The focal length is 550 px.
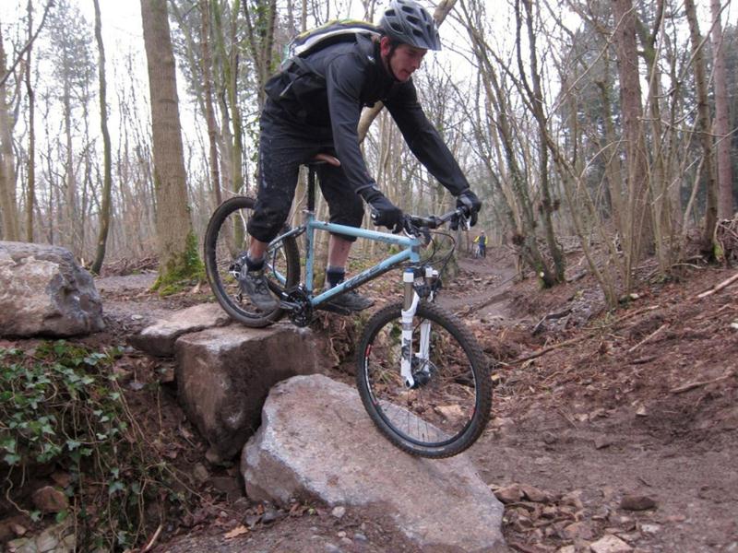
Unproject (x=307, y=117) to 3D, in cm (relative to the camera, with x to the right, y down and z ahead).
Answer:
(-37, -95, 327)

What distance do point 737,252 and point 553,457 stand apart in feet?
12.9

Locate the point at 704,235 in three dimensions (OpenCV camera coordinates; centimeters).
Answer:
(375, -46, 613)

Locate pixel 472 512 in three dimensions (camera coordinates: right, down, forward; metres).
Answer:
(0.51, 1.16, 2.69)

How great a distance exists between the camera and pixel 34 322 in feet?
10.8

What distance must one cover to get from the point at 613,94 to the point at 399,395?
13931mm

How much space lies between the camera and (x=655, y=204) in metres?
5.77

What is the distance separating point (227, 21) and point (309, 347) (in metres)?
8.31

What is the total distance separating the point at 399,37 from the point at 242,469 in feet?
8.21

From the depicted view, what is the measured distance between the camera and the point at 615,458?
3438 millimetres

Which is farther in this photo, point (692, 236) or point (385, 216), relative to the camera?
point (692, 236)

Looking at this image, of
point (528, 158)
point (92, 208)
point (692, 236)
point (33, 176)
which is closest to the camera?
point (692, 236)

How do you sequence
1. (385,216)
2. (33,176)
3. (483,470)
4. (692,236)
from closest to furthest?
(385,216)
(483,470)
(692,236)
(33,176)

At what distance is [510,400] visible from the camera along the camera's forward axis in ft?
15.6

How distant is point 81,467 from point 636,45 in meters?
7.52

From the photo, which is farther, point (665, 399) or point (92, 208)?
point (92, 208)

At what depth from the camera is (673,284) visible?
237 inches

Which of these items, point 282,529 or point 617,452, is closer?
point 282,529

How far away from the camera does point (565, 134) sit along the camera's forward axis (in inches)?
372

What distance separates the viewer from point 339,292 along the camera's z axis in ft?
10.8

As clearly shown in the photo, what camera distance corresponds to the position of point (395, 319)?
298 cm

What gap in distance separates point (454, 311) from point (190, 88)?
49.0 feet

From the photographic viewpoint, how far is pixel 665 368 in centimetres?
421
